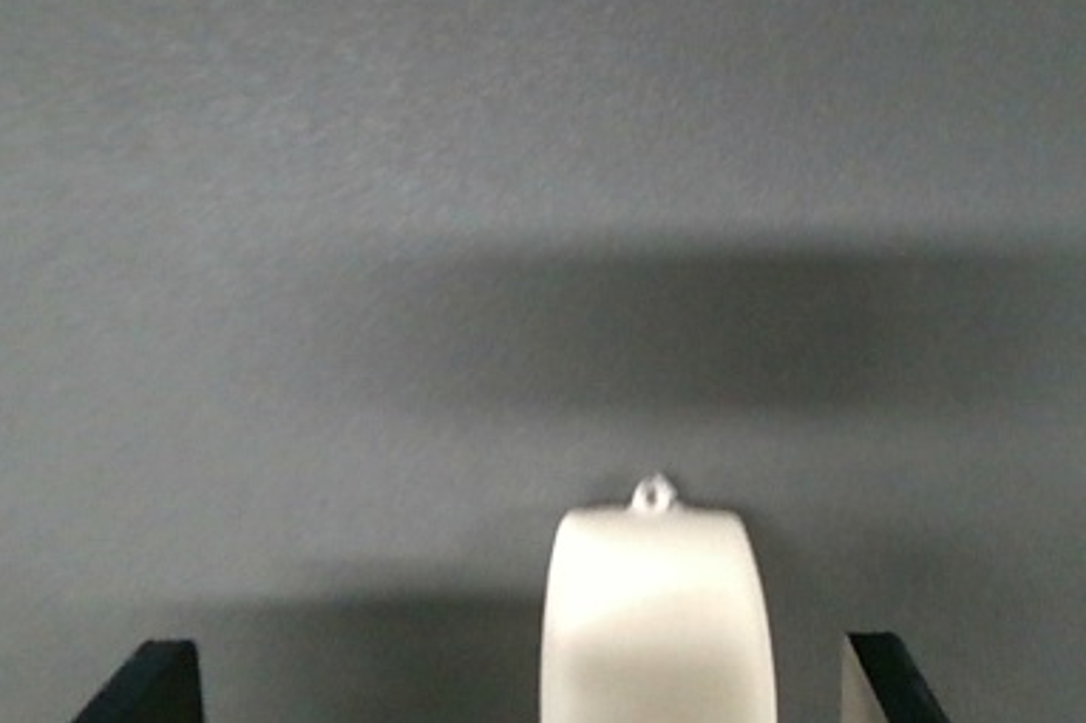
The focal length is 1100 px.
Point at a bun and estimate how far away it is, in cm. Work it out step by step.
Pixel: (659, 693)
Edge pixels: (540, 690), (775, 690)
Span in the image = 775 - 540 = 235 px
True span ~ 3.7 cm
Distance = focal length * true span / span in the image = 1100 * 3.7 / 235 = 17.3 cm
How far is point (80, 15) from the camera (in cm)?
18.7
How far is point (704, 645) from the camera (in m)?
0.173
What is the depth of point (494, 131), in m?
0.190
